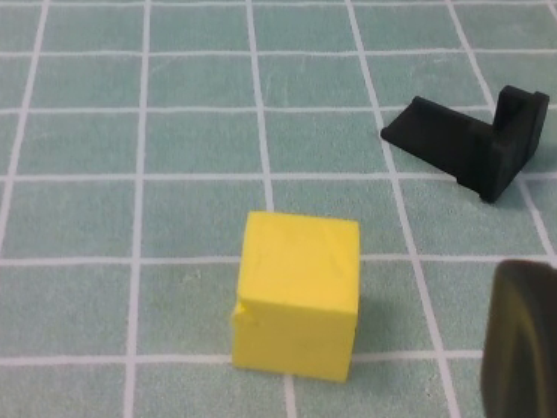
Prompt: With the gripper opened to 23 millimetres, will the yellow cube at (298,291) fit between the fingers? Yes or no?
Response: no

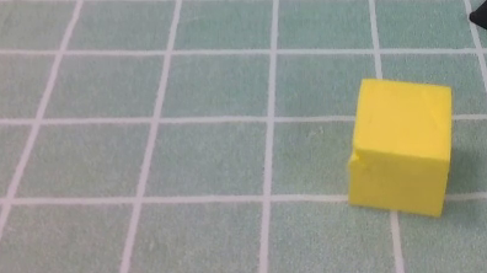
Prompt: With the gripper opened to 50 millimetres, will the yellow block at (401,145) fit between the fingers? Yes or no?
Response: yes

